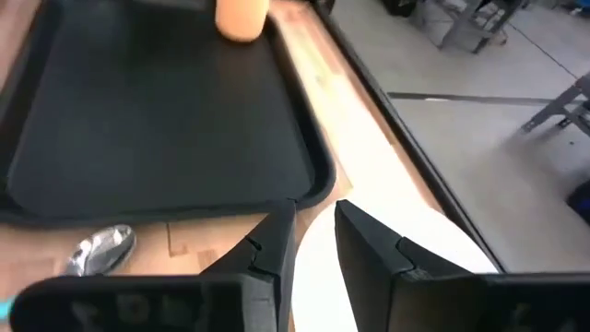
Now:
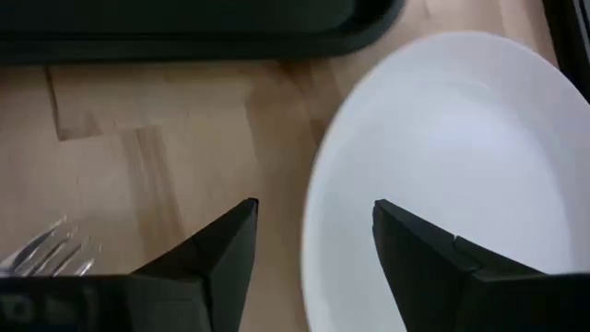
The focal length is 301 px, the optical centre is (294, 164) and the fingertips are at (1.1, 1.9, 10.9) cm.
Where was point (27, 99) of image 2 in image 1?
[157, 237]
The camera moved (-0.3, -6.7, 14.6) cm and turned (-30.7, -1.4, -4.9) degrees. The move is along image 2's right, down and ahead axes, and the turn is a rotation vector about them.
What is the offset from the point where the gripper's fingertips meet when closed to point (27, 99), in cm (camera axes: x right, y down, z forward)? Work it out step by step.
Match in image 1: (157, 237)
Lens distortion: small
Without the rotation = (157, 237) rotated by (30.7, 1.4, 4.9) degrees = (164, 60)
Shift in x = 164 − 27 = 137 px
Pixels from centre = 164 − 294 = -130 px
Depth = (focal length × move right − pixels from centre × move ahead) / shift = (301 × (-0.3) − (-130) × 14.6) / 137 = (-90.3 − (-1898)) / 137 = 1807.7 / 137 = 13.2 cm
Right of the camera ≈ -11.9 cm
Down from the camera ≈ -2.9 cm
Offset = (right, down, depth) − fingertips = (-11.9, -2.9, 13.2) − (1.1, 1.9, 10.9) = (-13.0, -4.8, 2.3) cm
If I closed now, would that point be between the fingertips? no
